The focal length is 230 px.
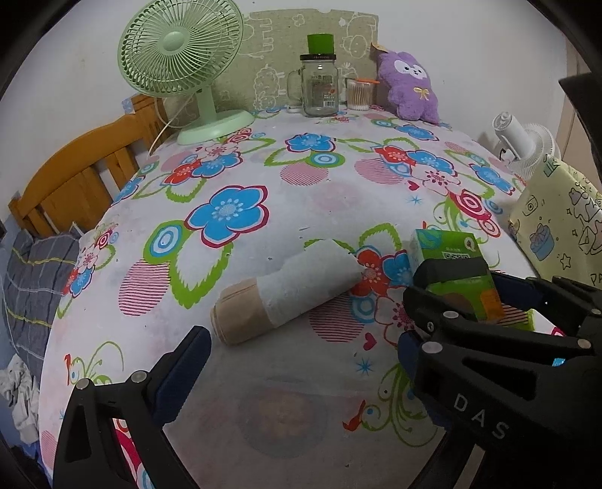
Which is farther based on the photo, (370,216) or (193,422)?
(370,216)

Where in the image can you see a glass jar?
(320,87)

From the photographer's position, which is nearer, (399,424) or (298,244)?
(399,424)

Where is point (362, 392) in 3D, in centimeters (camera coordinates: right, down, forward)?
(3.1, 6.9, 10.7)

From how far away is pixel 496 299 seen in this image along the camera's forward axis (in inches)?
4.17

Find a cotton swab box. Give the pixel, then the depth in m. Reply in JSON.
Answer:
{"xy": [358, 94], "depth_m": 0.427}

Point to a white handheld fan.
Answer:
(516, 138)

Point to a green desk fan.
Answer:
[180, 63]

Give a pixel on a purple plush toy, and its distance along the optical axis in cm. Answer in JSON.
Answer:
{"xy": [409, 87], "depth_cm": 37.1}

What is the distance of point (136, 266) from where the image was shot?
0.570 feet

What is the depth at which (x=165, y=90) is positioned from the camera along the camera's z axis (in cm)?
25.3

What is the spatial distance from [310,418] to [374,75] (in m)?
0.696

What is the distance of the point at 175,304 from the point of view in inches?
5.83

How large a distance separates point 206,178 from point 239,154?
7.0 centimetres

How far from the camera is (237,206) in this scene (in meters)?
0.216

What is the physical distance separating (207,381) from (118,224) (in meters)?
0.240

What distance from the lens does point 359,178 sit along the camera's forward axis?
236 millimetres

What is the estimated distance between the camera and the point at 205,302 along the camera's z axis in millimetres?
148

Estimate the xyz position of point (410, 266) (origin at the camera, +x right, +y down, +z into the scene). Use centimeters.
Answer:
(7.8, 0.2, 15.7)

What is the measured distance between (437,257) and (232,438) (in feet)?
0.535

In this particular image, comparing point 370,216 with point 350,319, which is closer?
point 350,319

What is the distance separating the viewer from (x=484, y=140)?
0.590 meters
